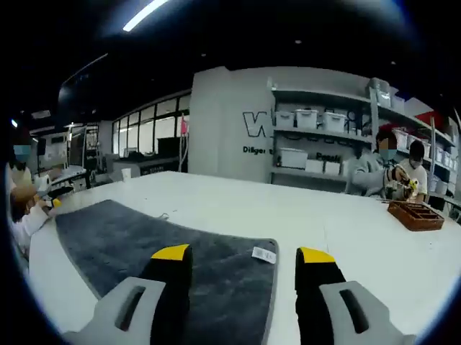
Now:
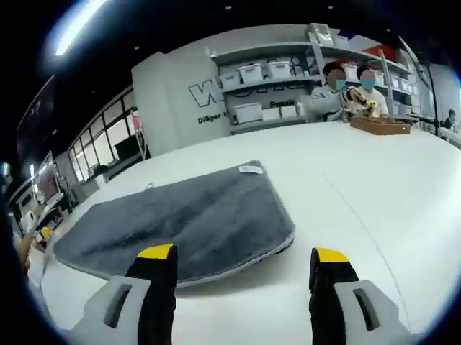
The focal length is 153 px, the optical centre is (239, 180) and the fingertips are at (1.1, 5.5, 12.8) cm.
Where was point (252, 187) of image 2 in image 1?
[256, 278]
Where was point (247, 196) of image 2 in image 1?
[246, 289]
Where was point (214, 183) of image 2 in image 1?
[222, 255]
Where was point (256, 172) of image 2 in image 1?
[267, 261]
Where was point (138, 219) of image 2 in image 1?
[138, 252]
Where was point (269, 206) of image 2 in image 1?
[259, 310]
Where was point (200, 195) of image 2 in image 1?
[202, 261]
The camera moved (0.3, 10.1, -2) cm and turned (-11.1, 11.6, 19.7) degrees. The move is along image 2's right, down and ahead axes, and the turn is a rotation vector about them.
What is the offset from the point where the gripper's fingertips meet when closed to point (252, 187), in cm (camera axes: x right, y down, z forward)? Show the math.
Same point in image 1: (256, 278)
Lens distortion: too large to triangulate
Estimated depth: about 27.4 cm
Right of the camera: about 2.4 cm
Down from the camera: about 1.4 cm
From the fingertips = (right, down, depth) - fingertips = (2.4, 1.4, 27.4) - (1.1, 5.5, 12.8) = (1.3, -4.1, 14.6) cm
If I closed now, would that point be between the fingertips? no
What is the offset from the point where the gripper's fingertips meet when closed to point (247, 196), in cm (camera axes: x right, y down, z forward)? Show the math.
Same point in image 1: (246, 289)
Lens distortion: too large to triangulate
Estimated depth: about 25.0 cm
Right of the camera = (x - centre x) * depth / focal length = (247 - 239) * 25.0 / 153 = 1.3 cm
Down from the camera = (y - centre y) * depth / focal length = (196 - 180) * 25.0 / 153 = 2.6 cm
From the fingertips = (right, down, depth) - fingertips = (1.3, 2.6, 25.0) - (1.1, 5.5, 12.8) = (0.2, -2.9, 12.2) cm
If I closed now, would that point be between the fingertips? no
